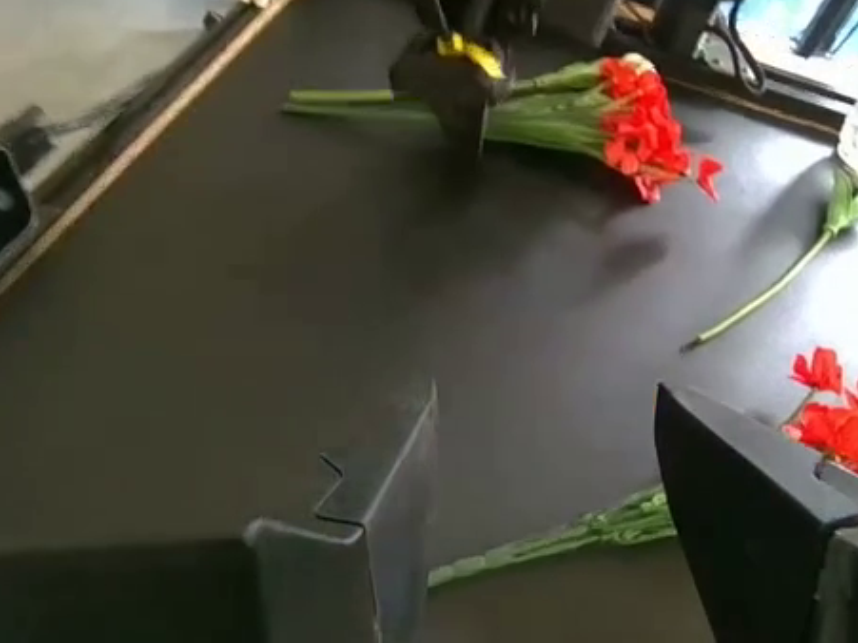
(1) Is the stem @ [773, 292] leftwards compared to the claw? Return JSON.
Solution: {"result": false}
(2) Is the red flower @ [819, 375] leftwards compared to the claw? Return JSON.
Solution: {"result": false}
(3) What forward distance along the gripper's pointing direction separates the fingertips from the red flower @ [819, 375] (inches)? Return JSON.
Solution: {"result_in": 7.6}
